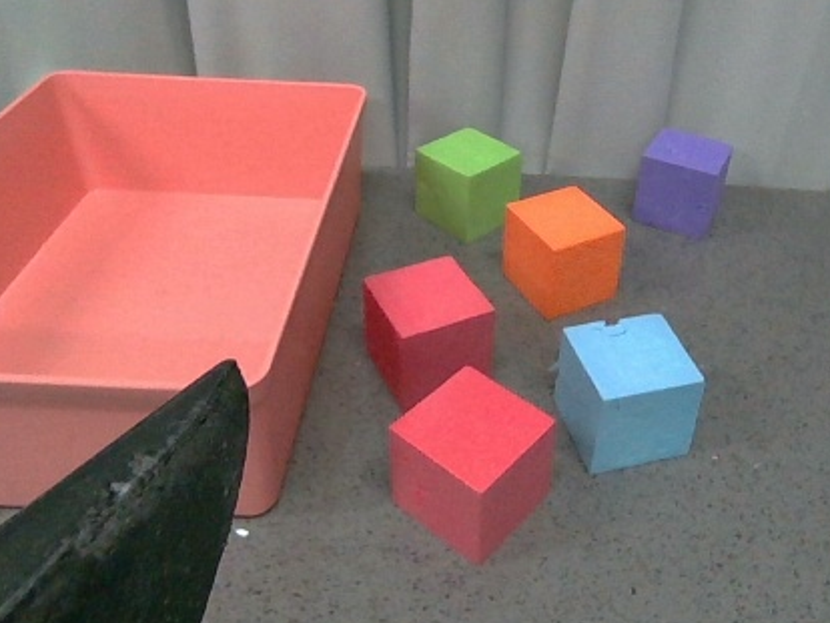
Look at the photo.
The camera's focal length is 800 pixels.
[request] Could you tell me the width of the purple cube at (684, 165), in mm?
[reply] about 66 mm
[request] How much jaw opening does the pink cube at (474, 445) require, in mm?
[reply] about 84 mm
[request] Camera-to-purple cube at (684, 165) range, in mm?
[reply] about 625 mm
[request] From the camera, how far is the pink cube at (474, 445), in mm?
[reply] about 381 mm
